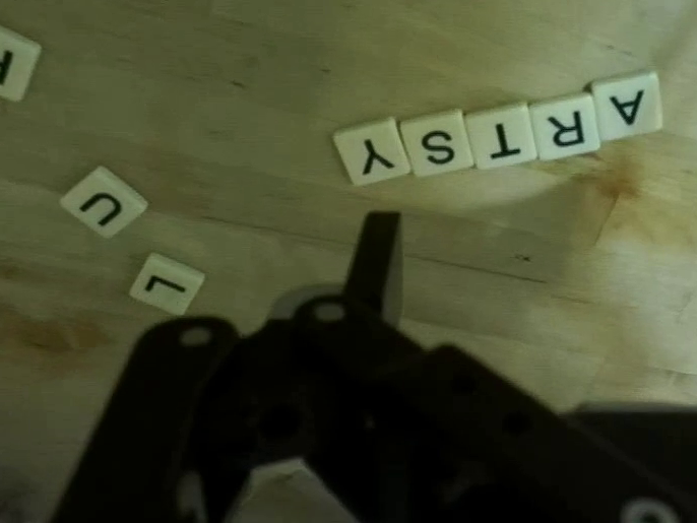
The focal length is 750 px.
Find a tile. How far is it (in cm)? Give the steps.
Pixel: (103, 202)
Edge pixels: (78, 182), (128, 223)
Size in pixels = sqrt((128 - 78)**2 + (223 - 182)**2) = 65 px
Real size ~ 1.8 cm
Distance = focal length * real size / size in pixels = 750 * 1.8 / 65 = 20.8 cm
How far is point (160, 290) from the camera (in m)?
0.244
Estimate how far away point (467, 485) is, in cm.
8.2
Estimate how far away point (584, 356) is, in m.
0.270
